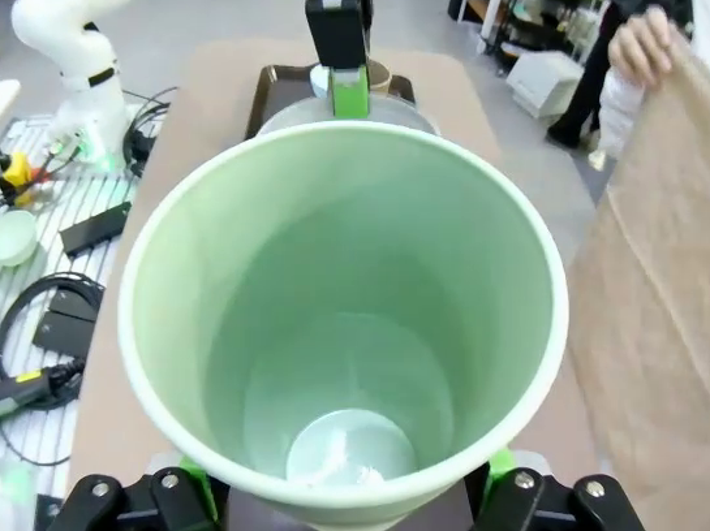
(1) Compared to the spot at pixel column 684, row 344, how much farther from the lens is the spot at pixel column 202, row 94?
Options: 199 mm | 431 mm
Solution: 431 mm
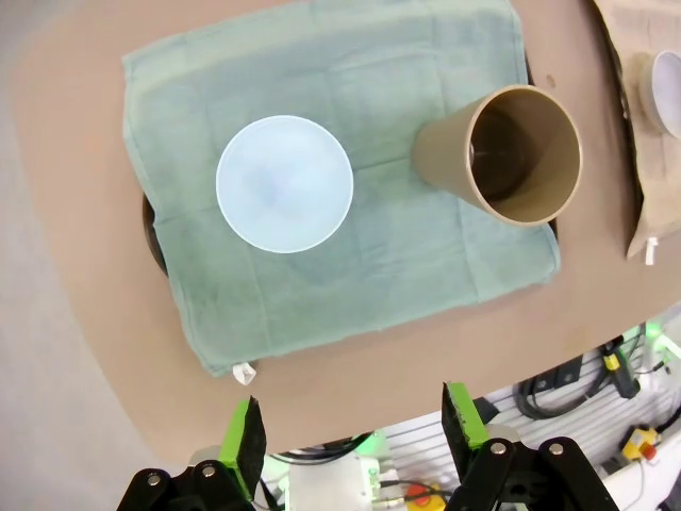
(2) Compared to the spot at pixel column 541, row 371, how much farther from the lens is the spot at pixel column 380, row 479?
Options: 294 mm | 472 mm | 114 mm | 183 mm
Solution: 183 mm
